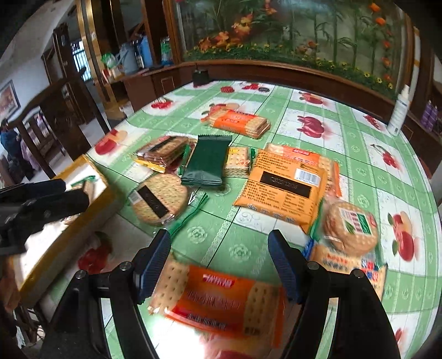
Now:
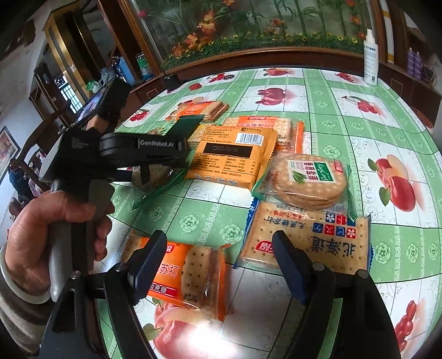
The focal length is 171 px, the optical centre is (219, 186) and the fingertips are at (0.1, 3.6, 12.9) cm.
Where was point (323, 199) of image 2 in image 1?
[365, 250]
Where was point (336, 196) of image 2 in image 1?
[372, 247]
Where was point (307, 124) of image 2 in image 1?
[344, 168]
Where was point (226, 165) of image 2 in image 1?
[286, 201]
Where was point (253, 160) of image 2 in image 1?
[312, 201]
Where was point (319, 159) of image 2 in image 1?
[359, 210]
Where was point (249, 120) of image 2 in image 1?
[294, 152]
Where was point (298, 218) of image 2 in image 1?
[344, 262]
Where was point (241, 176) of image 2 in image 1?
[300, 216]
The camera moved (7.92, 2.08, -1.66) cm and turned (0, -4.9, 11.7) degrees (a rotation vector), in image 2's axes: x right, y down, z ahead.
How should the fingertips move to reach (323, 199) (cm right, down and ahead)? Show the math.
Same point in image 1: (365, 250)
Lens distortion: too large to triangulate
Depth: about 11.5 cm
Right of the camera: about 8.2 cm
Down from the camera: about 1.0 cm
Offset = (right, down, depth) - fingertips = (8.2, 1.0, 11.5) - (0.1, 3.6, 12.9) = (8.1, -2.6, -1.4) cm
Between the fingers? no
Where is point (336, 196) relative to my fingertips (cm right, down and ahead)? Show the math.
Same point in image 1: (372, 247)
Lens distortion: too large to triangulate
Depth: about 11.4 cm
Right of the camera: about 9.5 cm
Down from the camera: about 0.8 cm
Offset = (right, down, depth) - fingertips = (9.5, 0.8, 11.4) - (0.1, 3.6, 12.9) = (9.4, -2.8, -1.5) cm
Between the fingers? no
